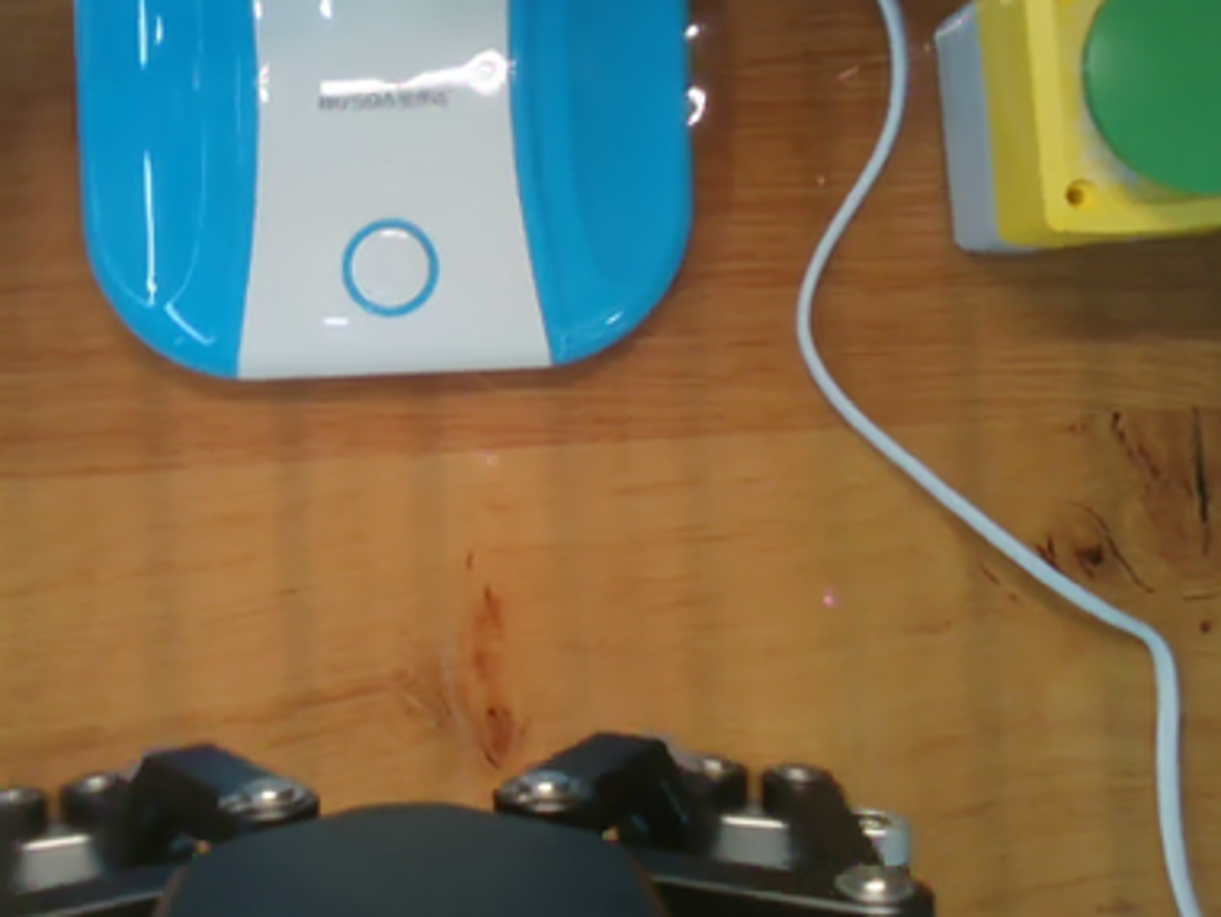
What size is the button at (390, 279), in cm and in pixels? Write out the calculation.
Physical size ≈ 2.5 cm
Endpoints: (390, 222), (390, 315)
Apparent size = 315 − 222 = 93 px
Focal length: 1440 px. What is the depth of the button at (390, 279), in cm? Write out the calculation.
Depth = focal length × physical size ÷ apparent size = 1440 × 2.5 ÷ 93 = 38.7 cm
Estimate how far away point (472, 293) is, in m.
0.395
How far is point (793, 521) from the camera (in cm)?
42.2
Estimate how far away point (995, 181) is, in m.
0.393
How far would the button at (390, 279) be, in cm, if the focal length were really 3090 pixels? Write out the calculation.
Depth = focal length × physical size ÷ apparent size = 3090 × 2.5 ÷ 93 = 83.1 cm
